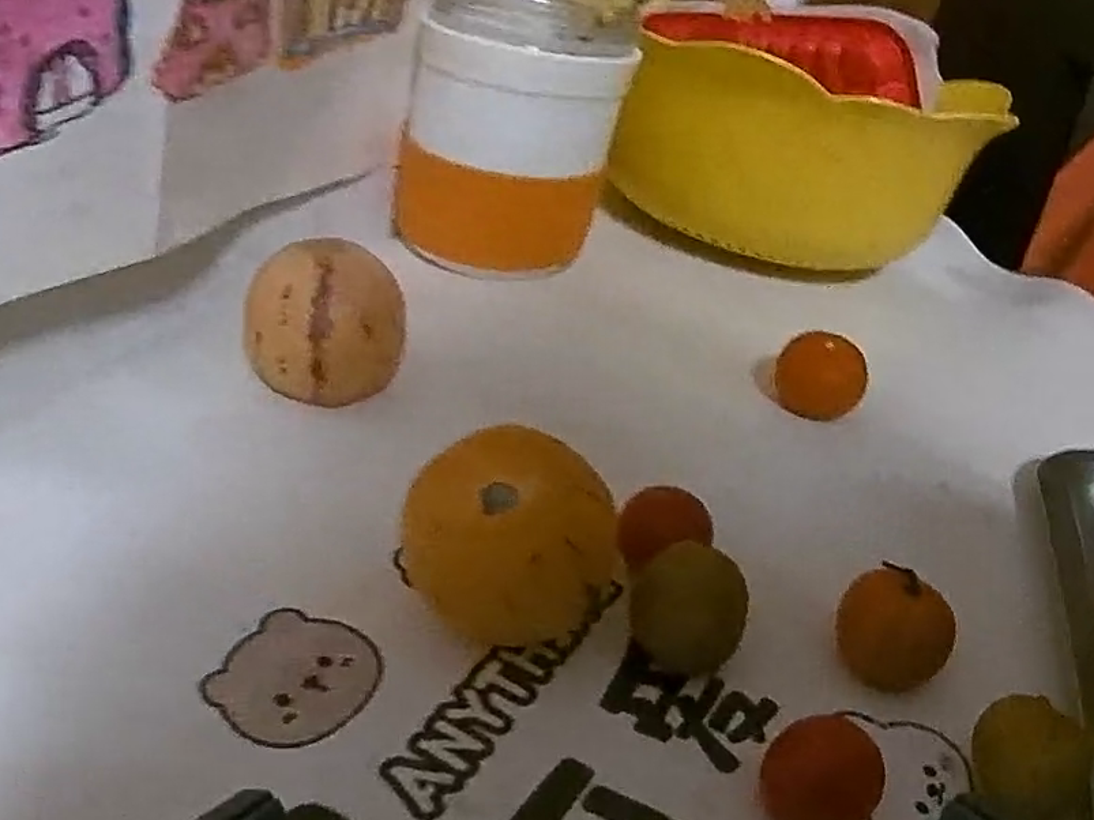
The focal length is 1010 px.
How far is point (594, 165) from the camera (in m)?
0.36
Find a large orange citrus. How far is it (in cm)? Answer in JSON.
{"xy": [508, 534], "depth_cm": 20.2}
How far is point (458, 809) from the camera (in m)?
0.18
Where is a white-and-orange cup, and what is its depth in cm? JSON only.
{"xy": [508, 158], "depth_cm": 33.9}
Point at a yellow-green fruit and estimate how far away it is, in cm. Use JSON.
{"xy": [1026, 756], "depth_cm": 20.5}
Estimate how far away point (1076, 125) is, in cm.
66.3
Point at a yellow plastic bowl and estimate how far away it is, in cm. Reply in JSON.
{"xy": [779, 158], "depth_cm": 37.7}
